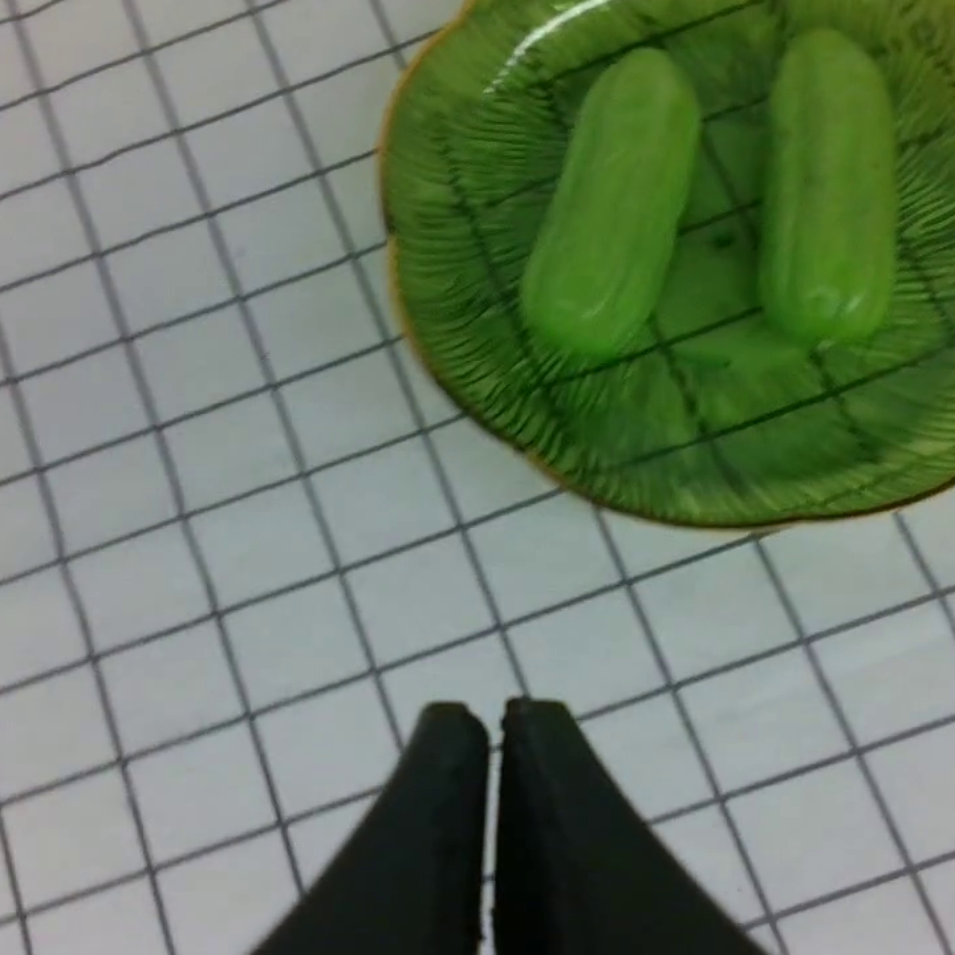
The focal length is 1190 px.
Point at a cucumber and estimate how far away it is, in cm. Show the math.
Pixel: (594, 276)
Edges: (568, 350), (668, 58)
Size in pixels = sqrt((668 - 568)^2 + (350 - 58)^2) = 309 px
Physical size: about 11.5 cm
Distance from the camera = focal length * physical size / size in pixels = 1190 * 11.5 / 309 = 44.3 cm
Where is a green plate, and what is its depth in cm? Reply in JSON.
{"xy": [723, 429], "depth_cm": 42.5}
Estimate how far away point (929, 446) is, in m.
0.402
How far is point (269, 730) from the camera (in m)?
0.418
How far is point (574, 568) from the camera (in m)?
0.421
